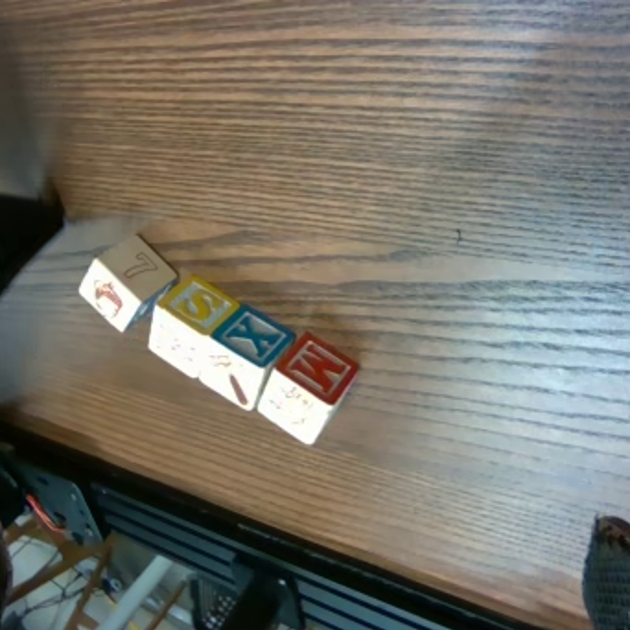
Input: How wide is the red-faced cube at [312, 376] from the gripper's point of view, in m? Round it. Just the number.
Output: 0.03
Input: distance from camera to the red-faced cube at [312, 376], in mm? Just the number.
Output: 254
